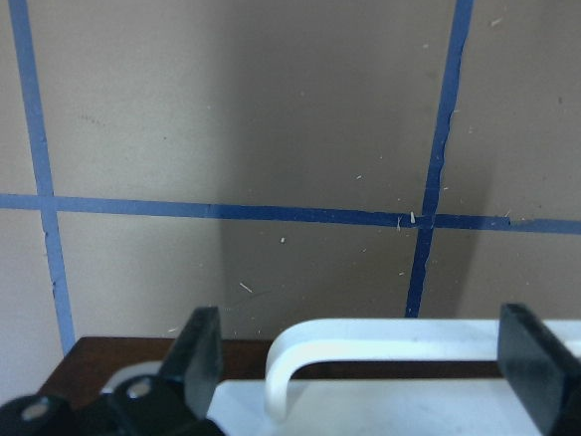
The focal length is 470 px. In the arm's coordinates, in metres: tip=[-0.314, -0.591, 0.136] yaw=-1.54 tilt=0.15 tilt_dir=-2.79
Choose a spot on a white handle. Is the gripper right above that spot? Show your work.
White handle: at (316, 340)
Going straight down, the gripper lands at: (359, 308)
Gap right in the picture ≈ -0.015 m
Gap up in the picture ≈ -0.006 m
Picture right, in the arm's axes = (cos(yaw), sin(yaw)) = (cos(-1.54), sin(-1.54)) = (0.031, -1.000)
Picture up, in the arm's axes = (-sin(yaw), cos(yaw)) = (1.000, 0.031)
Move = gap right × picture right + gap up × picture up = -0.015 × (0.031, -1.000) + (-0.006) × (1.000, 0.031) = (-0.006, 0.015) m
New position = tip + move = (-0.314, -0.591) + (-0.006, 0.015) = (-0.320, -0.576) m
Distance to move = √((-0.006)² + 0.015²) = 0.016 m
Lined up (within 0.02 m)? 0.016 < 0.02, so yes
